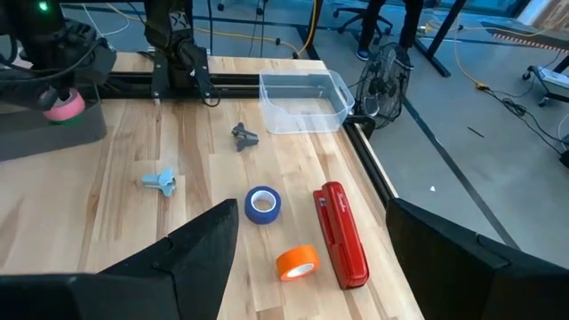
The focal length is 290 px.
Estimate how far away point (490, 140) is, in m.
2.42
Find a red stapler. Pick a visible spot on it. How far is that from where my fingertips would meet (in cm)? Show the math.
Where the fingertips would meet: pixel (316, 210), depth ≈ 10.9 cm
Red stapler: pixel (331, 199), depth ≈ 48.5 cm
Ahead = object depth - fingertip depth = 48.5 - 10.9 = 37.6 cm
Right of the fingertips ≈ 6.1 cm
Down from the fingertips ≈ 4.6 cm
Total distance = √(ahead² + right² + down²) = √(37.6² + 6.1² + 4.6²) = 38.4 cm
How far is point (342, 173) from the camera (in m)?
0.60
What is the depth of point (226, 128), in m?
0.62
